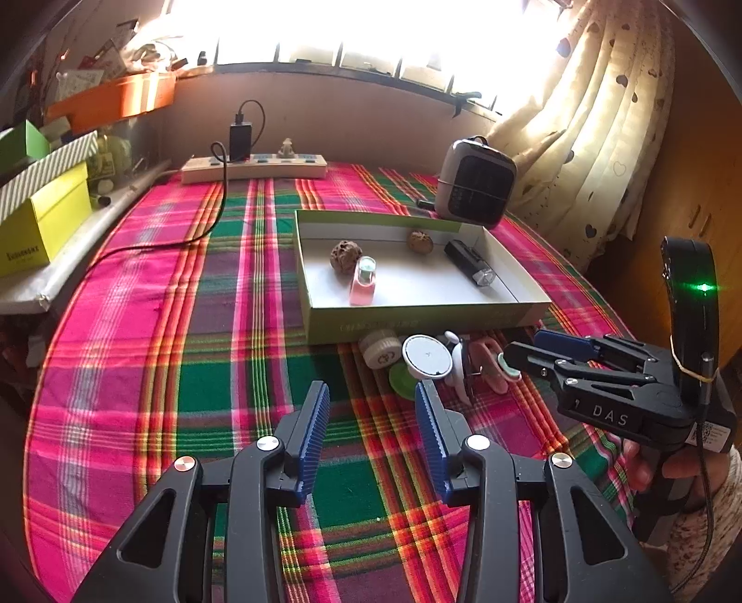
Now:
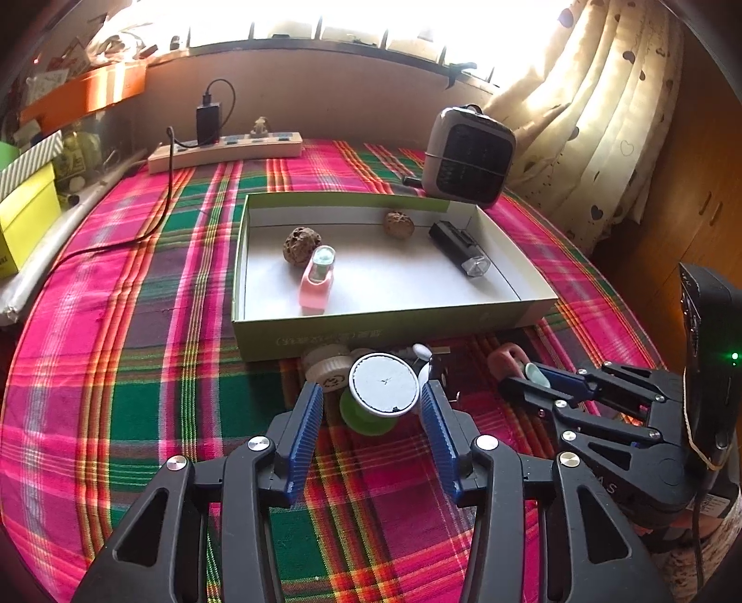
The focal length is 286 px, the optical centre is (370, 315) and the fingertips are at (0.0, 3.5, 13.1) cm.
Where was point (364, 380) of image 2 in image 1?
[413, 352]
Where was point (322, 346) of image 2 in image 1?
[376, 330]
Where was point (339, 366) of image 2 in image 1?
[392, 344]
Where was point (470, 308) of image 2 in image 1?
[484, 306]
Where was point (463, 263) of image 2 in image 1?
[474, 275]
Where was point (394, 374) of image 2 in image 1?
[434, 349]
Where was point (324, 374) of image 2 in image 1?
[381, 350]
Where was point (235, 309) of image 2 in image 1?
[309, 300]
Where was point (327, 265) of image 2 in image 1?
[370, 271]
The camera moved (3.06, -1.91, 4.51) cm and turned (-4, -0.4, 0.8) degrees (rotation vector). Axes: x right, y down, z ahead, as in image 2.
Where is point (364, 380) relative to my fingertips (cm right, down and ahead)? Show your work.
Match in image 1: (413, 352)
Lens distortion: small
With the camera's turn undone = (413, 352) rotated by (4, 0.4, -0.8) degrees = (415, 331)
Shift in x = 415 - 364 = 51 px
Pixels from centre = 415 - 370 = 45 px
Depth = (focal length * move right - pixels from centre * move ahead) / shift = (286 * 3.06 - 45 * 4.51) / 51 = (875.16 - 202.95) / 51 = 672.21 / 51 = 13.2 cm
Right of the camera = (x - centre x) * depth / focal length = (364 - 370) * 13.2 / 286 = -0.3 cm
Down from the camera = (y - centre y) * depth / focal length = (380 - 315) * 13.2 / 286 = 3.0 cm
Offset = (right, down, depth) - fingertips = (-0.3, 3.0, 13.2) - (0.0, 3.5, 13.1) = (-0.3, -0.5, 0.1) cm
Between the fingers? yes
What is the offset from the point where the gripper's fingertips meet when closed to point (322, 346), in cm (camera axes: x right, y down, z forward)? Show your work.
Match in image 1: (376, 330)
Lens distortion: small
With the camera's turn undone = (376, 330) rotated by (4, 0.4, -0.8) degrees = (378, 310)
Shift in x = 378 - 322 = 56 px
Pixels from centre = 378 - 370 = 8 px
Depth = (focal length * move right - pixels from centre * move ahead) / shift = (286 * 3.06 - 8 * 4.51) / 56 = (875.16 - 36.08) / 56 = 839.08 / 56 = 15.0 cm
Right of the camera = (x - centre x) * depth / focal length = (322 - 370) * 15.0 / 286 = -2.5 cm
Down from the camera = (y - centre y) * depth / focal length = (346 - 315) * 15.0 / 286 = 1.6 cm
Offset = (right, down, depth) - fingertips = (-2.5, 1.6, 15.0) - (0.0, 3.5, 13.1) = (-2.5, -1.9, 1.9) cm
Between the fingers? no
